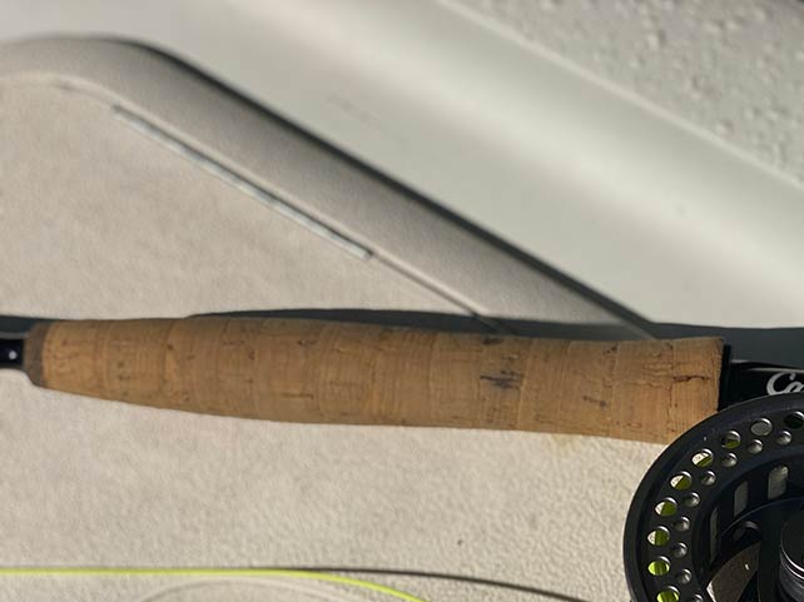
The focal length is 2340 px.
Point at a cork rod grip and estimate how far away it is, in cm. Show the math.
Location: (383, 373)
Edges: (24, 358), (716, 393)
Span in pixels = √((716 - 24)² + (393 - 358)²) = 693 px
True span ≈ 17.7 cm
Distance from the camera = focal length × true span / span in pixels = 2340 × 17.7 / 693 = 59.8 cm
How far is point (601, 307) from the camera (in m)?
0.625
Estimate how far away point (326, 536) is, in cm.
59.6
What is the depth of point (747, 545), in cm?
55.6
